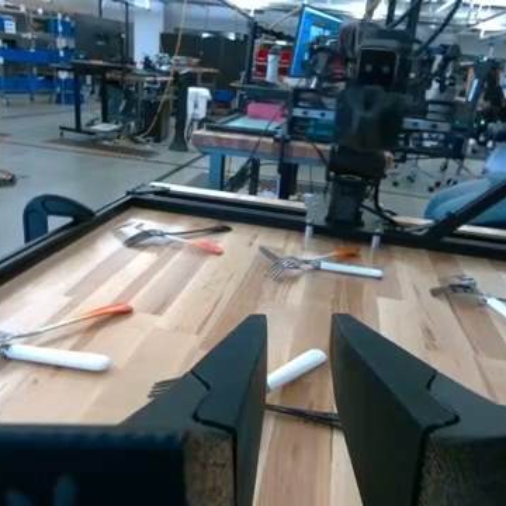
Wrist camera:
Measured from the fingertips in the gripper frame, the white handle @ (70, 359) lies 0.170 m left, 0.153 m down and 0.227 m forward.
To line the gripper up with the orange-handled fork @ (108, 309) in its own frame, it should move 0.165 m left and 0.150 m down.
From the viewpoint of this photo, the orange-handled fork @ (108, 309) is 0.455 m away.
